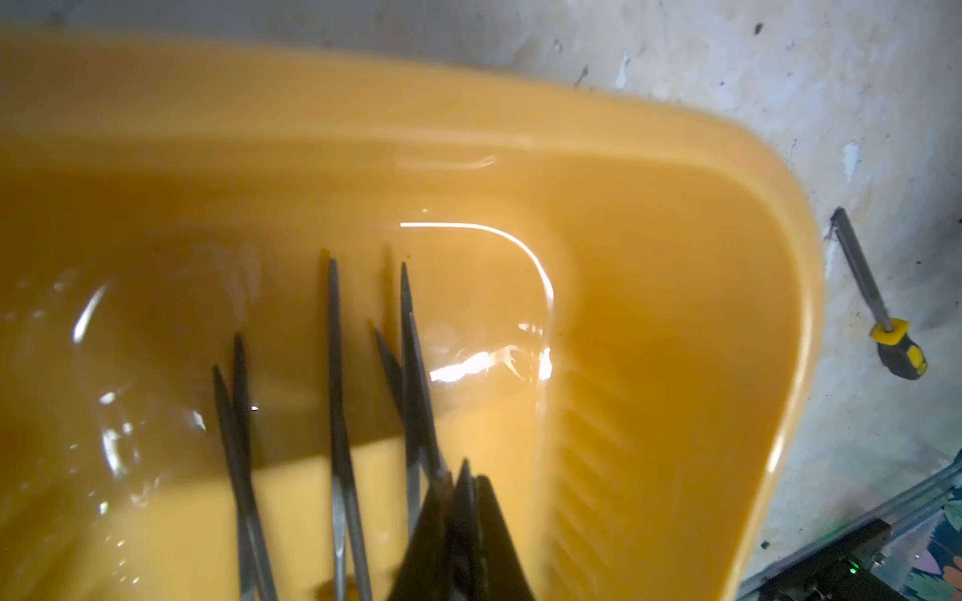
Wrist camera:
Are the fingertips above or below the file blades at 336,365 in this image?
below

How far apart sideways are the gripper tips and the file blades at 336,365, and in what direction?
left: 4 cm

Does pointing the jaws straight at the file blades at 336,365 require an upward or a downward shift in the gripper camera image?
up

